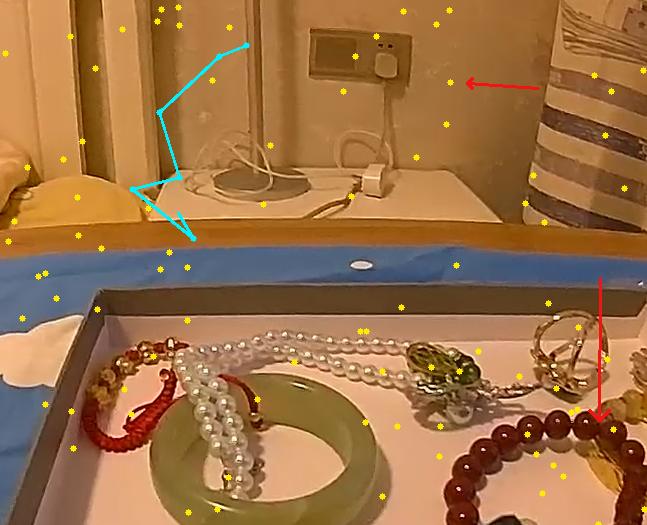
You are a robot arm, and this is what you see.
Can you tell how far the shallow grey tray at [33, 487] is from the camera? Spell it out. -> seven inches
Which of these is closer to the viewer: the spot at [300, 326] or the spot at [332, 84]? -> the spot at [300, 326]
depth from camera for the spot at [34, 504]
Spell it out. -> six inches
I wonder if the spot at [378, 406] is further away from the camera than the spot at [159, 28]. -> no
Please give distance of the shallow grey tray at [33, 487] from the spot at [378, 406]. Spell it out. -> six inches
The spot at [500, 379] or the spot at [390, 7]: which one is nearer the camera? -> the spot at [500, 379]
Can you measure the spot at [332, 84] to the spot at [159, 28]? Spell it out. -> twelve inches
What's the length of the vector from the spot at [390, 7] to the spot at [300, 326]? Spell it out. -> thirty-four inches
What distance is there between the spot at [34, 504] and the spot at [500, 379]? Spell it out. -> eight inches
